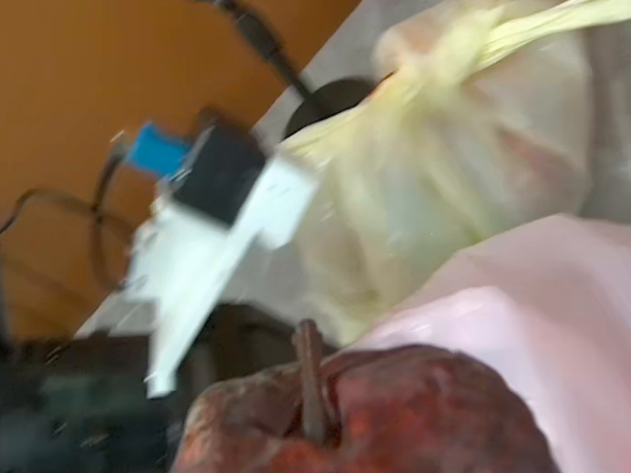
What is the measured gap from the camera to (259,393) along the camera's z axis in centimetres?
8.5

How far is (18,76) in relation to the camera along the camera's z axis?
0.588 m

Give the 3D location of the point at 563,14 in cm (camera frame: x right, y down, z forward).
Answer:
(15.4, -12.9, 35.8)

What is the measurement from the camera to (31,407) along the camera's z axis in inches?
8.84

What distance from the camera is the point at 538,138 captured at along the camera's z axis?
40.3 centimetres

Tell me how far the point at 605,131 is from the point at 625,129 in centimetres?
1.4

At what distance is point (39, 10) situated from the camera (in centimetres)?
57.3

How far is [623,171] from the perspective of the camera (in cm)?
42.1

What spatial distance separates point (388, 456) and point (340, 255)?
36.1 centimetres

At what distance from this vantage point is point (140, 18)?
2.028 feet

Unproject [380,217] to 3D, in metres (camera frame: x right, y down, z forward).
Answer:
(0.042, -0.012, 0.378)

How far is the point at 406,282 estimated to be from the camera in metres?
0.384

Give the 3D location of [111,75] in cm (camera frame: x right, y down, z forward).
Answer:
(-20.1, -15.3, 62.7)

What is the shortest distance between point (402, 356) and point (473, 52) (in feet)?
1.093

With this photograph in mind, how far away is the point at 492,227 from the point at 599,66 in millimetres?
192

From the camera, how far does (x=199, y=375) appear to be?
0.749 ft
